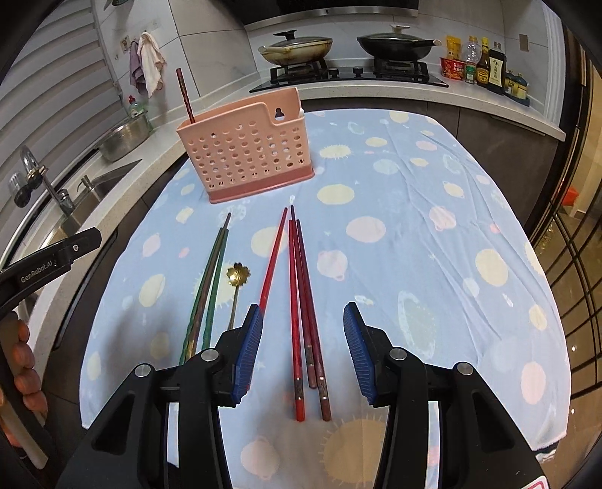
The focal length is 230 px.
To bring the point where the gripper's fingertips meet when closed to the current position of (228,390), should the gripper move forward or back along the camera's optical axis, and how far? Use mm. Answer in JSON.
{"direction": "back", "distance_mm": 66}

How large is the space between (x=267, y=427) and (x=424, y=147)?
509 millimetres

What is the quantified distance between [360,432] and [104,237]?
1.717 ft

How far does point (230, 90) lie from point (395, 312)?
1.107 metres

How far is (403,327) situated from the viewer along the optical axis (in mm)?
196

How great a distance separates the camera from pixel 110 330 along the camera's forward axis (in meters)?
0.240

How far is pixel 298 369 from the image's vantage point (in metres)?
0.188

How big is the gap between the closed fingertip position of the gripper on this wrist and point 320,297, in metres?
0.105

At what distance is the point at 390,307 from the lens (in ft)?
0.695

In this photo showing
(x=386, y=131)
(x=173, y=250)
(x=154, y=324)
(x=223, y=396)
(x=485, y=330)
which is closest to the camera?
(x=223, y=396)

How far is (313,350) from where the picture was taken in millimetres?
197

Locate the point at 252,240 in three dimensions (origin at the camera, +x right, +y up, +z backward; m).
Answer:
(-0.065, 0.016, -0.299)

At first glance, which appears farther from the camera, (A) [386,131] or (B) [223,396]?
(A) [386,131]

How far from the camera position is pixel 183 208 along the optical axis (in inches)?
14.93

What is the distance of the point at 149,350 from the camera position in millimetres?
217

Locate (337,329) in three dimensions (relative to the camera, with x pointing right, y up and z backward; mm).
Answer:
(32, -72, -208)

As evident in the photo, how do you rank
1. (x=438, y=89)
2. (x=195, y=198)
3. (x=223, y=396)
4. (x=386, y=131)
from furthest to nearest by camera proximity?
(x=438, y=89) → (x=386, y=131) → (x=195, y=198) → (x=223, y=396)

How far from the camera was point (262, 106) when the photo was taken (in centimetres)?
26.0

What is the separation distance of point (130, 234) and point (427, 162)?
24.60 inches

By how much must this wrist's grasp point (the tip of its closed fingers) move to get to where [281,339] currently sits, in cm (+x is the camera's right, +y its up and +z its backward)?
(-2.1, -4.6, -8.1)

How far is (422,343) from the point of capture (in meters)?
0.182

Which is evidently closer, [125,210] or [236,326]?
[236,326]

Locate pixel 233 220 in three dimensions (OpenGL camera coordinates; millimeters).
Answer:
(-102, 47, -332)

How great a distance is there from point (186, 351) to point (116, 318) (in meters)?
0.155

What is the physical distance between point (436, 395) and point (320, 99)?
2.625ft

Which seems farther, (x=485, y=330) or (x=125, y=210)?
(x=125, y=210)

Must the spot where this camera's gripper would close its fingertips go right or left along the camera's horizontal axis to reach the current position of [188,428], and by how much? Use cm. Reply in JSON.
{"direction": "left", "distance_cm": 3.2}
